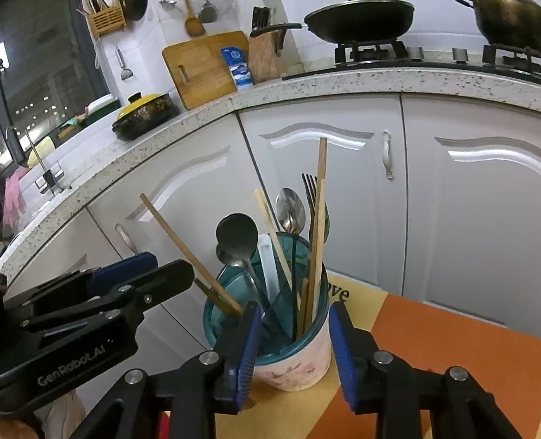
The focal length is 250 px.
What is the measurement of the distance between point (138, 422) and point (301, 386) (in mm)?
231

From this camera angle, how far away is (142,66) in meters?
0.894

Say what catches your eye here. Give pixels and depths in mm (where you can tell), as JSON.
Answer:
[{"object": "cutting board", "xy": [202, 68], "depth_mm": 838}, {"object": "silver spoon", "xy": [290, 208], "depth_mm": 236}, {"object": "pot", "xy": [511, 14]}, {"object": "yellow-lidded dish", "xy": [144, 111], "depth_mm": 762}, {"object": "white outer wall", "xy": [301, 369], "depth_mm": 194}]

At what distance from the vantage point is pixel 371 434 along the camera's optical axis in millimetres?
172

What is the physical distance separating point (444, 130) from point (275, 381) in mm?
470

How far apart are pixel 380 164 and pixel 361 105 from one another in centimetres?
13.6

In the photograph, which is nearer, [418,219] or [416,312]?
[416,312]

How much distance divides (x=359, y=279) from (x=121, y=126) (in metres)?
0.979

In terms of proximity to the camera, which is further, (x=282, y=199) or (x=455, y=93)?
(x=455, y=93)

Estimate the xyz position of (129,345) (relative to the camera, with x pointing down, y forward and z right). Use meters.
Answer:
(0.047, 0.081, -0.057)

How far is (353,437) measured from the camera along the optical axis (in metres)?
0.176

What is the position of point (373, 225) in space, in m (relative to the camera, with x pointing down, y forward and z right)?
(0.011, 0.617, 0.263)

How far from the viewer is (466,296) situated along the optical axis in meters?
0.511

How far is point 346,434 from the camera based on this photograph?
0.182 metres

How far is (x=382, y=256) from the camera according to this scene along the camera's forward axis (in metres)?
0.659

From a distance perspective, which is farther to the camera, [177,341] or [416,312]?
[177,341]

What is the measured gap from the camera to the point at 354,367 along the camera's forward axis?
0.068 metres

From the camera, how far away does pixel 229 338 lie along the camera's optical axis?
8.9 cm
